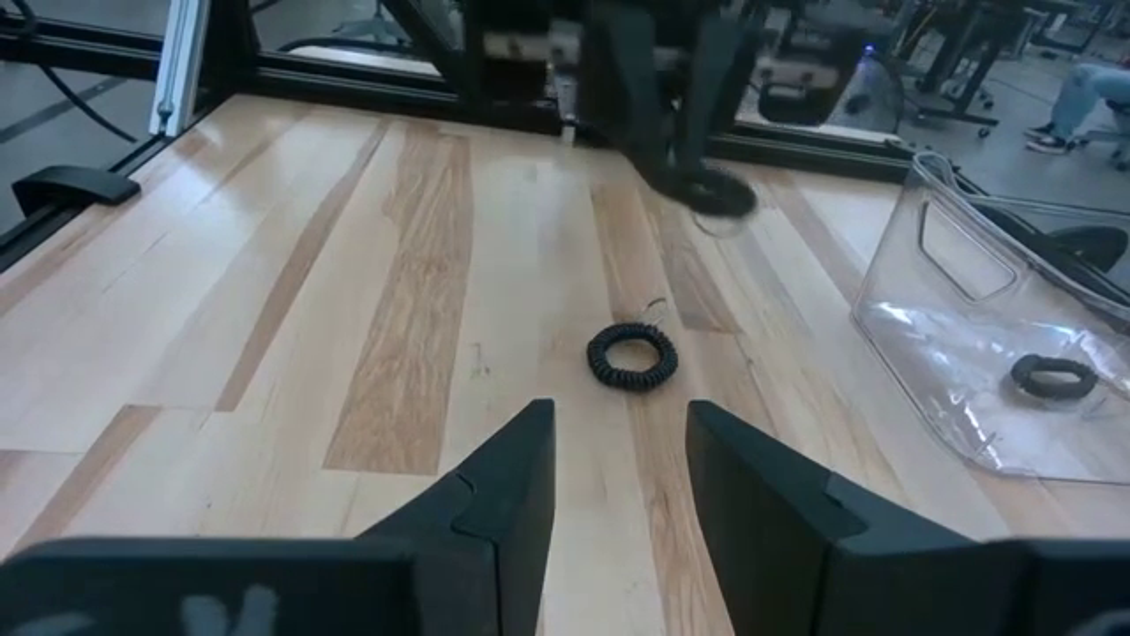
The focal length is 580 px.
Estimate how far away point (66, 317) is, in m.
0.270
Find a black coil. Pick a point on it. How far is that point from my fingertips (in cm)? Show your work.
Where the fingertips would meet: at (626, 422), depth ≈ 10.9 cm
Black coil: at (632, 380), depth ≈ 29.2 cm
Forward = object depth − fingertip depth = 29.2 − 10.9 = 18.3 cm
Right of the fingertips ≈ 2.1 cm
Down from the fingertips ≈ 1.0 cm
Distance = √(forward² + right² + down²) = √(18.3² + 2.1² + 1.0²) = 18.4 cm
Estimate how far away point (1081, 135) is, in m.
3.556
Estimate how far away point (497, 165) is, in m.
0.484
